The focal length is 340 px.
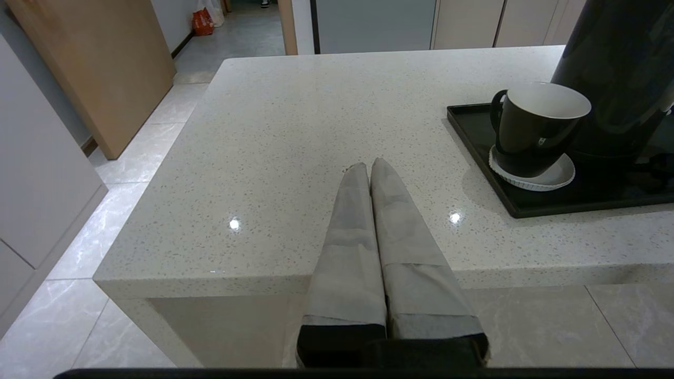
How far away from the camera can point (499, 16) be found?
2.013 meters

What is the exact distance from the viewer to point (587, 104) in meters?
0.398

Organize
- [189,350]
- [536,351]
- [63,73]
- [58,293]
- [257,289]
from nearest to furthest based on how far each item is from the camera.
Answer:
1. [257,289]
2. [189,350]
3. [536,351]
4. [58,293]
5. [63,73]

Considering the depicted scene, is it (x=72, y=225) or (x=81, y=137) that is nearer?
(x=72, y=225)

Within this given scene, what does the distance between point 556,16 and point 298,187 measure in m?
2.303

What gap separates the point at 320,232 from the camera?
407 millimetres

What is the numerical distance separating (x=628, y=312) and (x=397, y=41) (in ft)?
5.780

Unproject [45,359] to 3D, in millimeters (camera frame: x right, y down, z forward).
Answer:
(-1147, 642, 1310)

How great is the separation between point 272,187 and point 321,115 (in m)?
0.202

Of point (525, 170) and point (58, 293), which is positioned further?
point (58, 293)

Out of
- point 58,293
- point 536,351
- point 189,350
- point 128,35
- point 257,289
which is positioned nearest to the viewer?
point 257,289

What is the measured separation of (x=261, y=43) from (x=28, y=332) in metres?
3.612

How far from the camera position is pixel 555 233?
0.392 metres

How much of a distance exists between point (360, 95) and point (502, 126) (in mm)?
301

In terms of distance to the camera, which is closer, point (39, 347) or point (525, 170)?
point (525, 170)

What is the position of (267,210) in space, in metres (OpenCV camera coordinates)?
(-0.093, 0.021, 0.437)

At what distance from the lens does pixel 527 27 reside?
2.061 m

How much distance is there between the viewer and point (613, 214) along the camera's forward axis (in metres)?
0.410

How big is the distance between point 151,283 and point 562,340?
1.367m

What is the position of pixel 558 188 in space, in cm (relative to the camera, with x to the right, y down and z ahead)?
(28.1, -0.8, 44.0)

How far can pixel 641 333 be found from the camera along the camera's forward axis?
3.994ft

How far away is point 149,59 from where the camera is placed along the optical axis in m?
2.801

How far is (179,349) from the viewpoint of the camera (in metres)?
0.496
